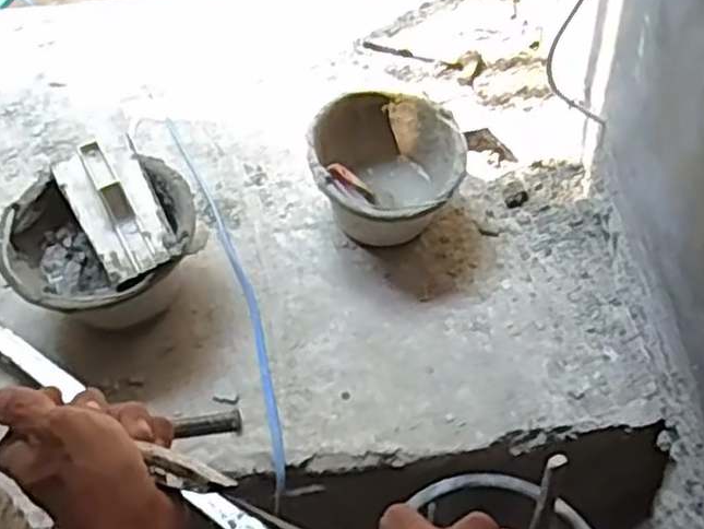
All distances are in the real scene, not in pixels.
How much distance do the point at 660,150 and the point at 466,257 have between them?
0.350 metres

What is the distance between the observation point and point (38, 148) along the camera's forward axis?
1.413m

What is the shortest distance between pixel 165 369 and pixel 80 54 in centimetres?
72.6

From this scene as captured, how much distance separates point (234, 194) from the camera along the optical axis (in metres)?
1.349

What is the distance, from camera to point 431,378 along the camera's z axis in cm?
114.5

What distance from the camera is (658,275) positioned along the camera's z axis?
1.069 metres

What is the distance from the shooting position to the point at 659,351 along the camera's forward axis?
1.089m

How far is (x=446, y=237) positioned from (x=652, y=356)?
1.145ft

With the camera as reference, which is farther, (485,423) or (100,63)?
(100,63)

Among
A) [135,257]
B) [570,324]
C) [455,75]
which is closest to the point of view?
[135,257]

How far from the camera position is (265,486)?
3.586 feet

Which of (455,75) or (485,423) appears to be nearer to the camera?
(485,423)

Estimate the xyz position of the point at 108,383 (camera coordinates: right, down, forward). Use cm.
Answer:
(-33.5, 16.3, 113.7)

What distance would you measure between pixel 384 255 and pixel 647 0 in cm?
51.6

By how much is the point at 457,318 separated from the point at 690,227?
35.9cm

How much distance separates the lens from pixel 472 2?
162.7 centimetres

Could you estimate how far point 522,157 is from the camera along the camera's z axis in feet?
4.579

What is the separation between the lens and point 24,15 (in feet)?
5.356

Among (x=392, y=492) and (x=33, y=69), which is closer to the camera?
(x=392, y=492)

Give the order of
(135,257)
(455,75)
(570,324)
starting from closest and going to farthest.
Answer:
(135,257), (570,324), (455,75)

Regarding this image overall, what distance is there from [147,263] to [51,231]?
219 mm

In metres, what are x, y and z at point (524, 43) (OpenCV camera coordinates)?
(0.322, -0.413, 1.508)

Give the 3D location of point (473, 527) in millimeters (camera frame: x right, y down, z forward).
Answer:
(59, 127, 400)
